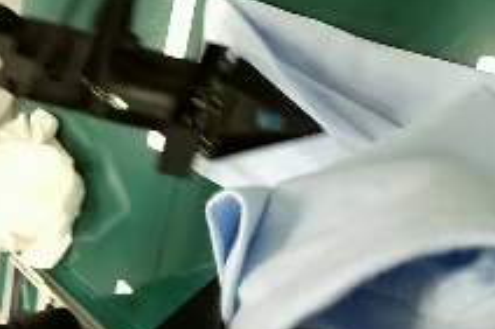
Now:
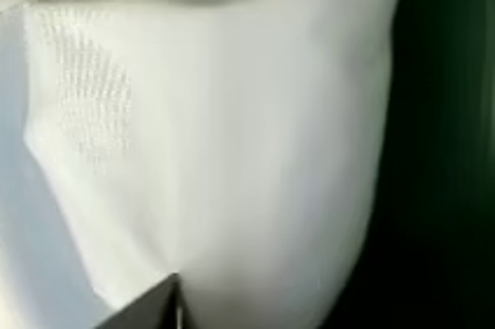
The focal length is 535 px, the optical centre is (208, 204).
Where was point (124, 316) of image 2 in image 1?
on the gripper
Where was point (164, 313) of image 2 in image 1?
on the gripper
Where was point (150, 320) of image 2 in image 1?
on the gripper
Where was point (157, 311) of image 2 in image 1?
on the gripper
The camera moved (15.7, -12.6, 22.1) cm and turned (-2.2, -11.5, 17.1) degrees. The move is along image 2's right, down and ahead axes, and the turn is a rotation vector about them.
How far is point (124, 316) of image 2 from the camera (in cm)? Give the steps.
Match in image 1: it moves with the camera, so can't triangulate
Depth by eye ≈ 12.8 cm
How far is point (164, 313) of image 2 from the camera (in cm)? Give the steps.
Match in image 1: it moves with the camera, so can't triangulate
Depth by eye ≈ 13.2 cm
